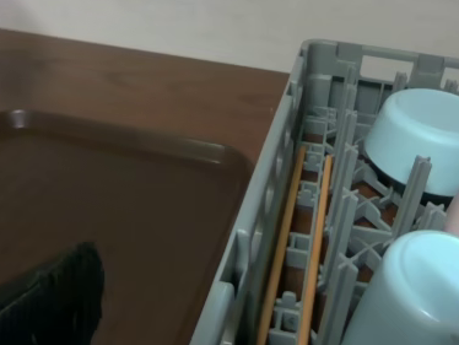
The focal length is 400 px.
I need to move sideways to line up with the light blue cup seen at (433, 124), and the move is 11.6 cm to the right.
I need to move sideways to line up with the brown tray seen at (32, 183), and the move is 22.9 cm to the left.
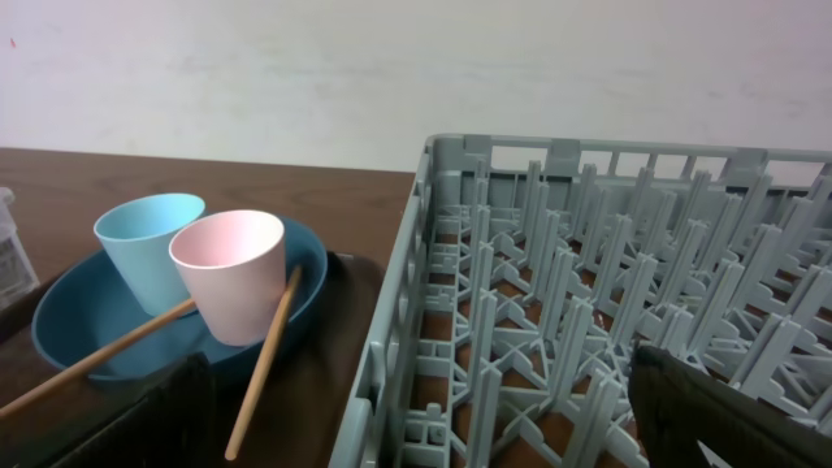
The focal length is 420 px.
I need to move sideways to line up with the dark blue plate seen at (87, 312), and the move is 25.1 cm to the left.
I need to move sideways to line up with the pale pink cup seen at (229, 247), and the move is 14.4 cm to the left.
